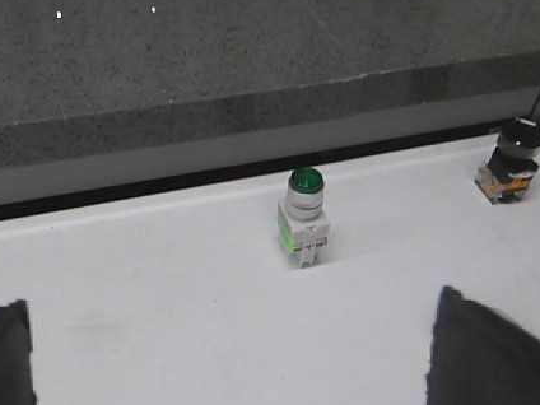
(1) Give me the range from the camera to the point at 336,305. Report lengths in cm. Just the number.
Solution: 47.0
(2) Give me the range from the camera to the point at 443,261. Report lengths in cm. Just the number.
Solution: 51.1
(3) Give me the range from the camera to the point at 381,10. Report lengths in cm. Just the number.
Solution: 61.3
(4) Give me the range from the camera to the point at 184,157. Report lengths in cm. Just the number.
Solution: 53.5
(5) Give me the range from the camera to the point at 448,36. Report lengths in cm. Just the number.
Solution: 58.0
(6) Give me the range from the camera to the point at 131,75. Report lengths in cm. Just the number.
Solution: 49.8
